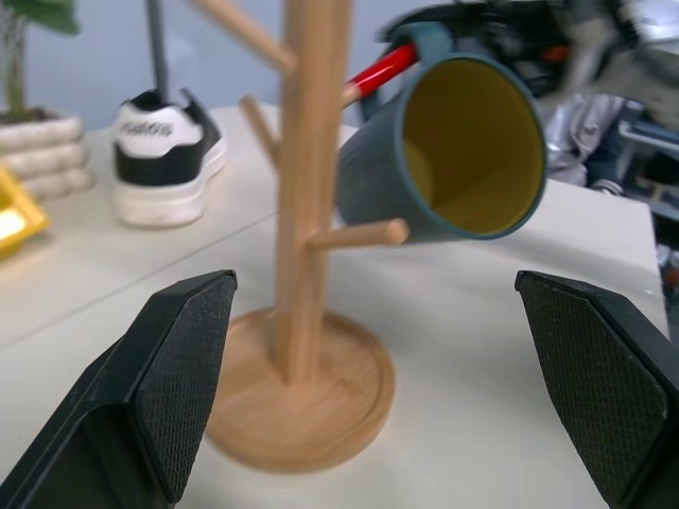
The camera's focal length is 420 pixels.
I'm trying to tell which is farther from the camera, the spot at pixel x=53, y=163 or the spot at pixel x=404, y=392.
spot at pixel x=53, y=163
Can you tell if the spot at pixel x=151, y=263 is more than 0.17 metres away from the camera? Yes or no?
yes
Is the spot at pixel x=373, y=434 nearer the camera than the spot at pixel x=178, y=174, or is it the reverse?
spot at pixel x=373, y=434
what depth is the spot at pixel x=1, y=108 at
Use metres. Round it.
0.46
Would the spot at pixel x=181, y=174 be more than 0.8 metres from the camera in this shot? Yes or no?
no
